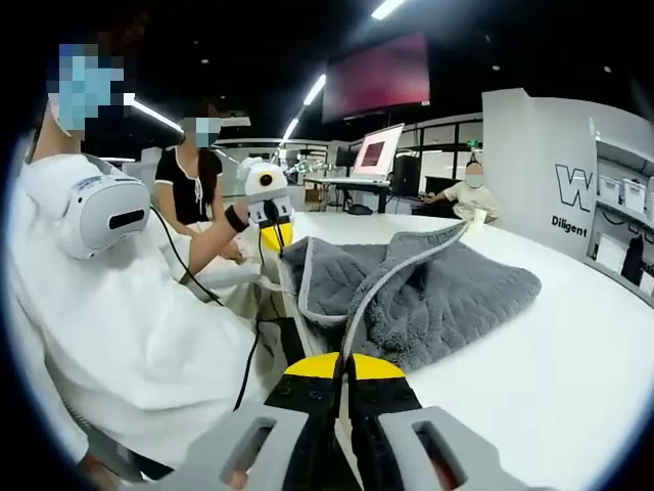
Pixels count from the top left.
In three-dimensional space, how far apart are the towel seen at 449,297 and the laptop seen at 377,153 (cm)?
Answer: Somewhere around 78.3 centimeters.
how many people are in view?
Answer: three
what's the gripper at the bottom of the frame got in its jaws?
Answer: edge of the grey cloth
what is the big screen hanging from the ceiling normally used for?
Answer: It's normally used for showing video or presentations to people in the room.
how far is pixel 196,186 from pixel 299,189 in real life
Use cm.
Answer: ~335.6 centimeters
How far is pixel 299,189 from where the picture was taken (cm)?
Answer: Approximately 397.4 centimeters.
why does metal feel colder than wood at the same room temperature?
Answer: Metal conducts heat away from your skin faster than wood does.
